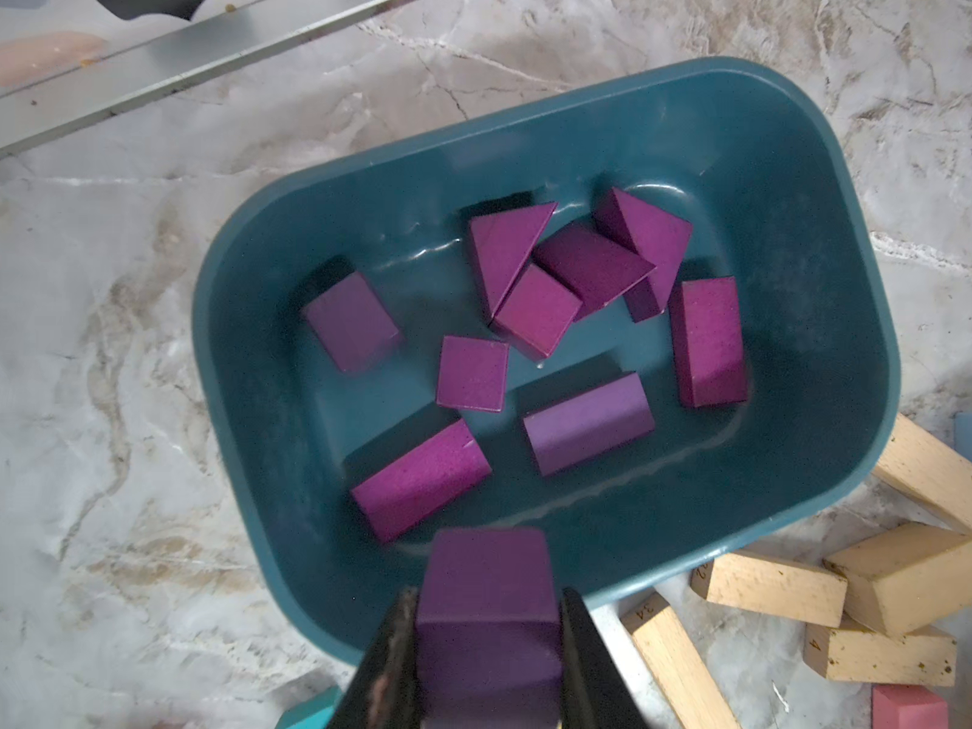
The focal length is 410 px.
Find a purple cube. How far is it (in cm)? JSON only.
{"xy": [474, 360], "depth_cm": 17.2}
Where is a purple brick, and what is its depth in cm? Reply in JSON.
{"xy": [596, 421], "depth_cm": 19.0}
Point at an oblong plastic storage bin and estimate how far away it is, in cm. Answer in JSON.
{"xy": [705, 135], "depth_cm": 17.9}
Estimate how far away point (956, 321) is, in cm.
23.8
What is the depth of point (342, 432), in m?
0.191
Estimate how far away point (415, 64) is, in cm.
20.3
